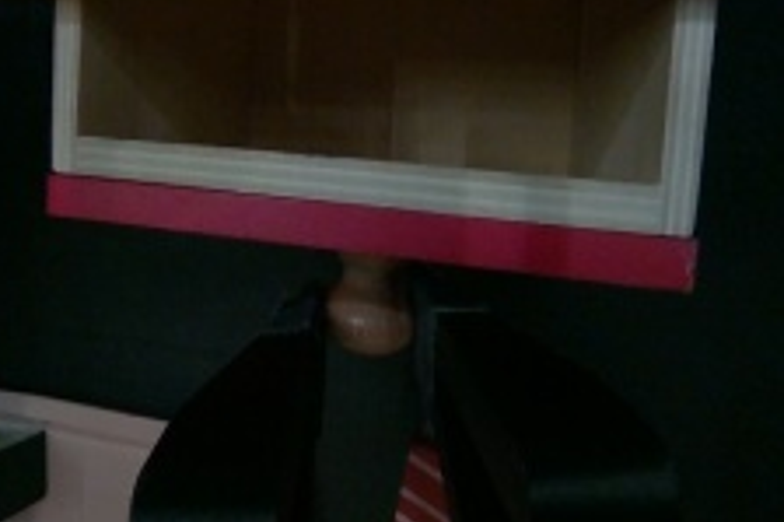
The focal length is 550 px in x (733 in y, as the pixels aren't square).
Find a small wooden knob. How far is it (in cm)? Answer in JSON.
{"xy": [362, 317], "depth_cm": 12.9}
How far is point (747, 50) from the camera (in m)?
0.17
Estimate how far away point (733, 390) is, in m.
0.17
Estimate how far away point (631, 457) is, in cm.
7.3
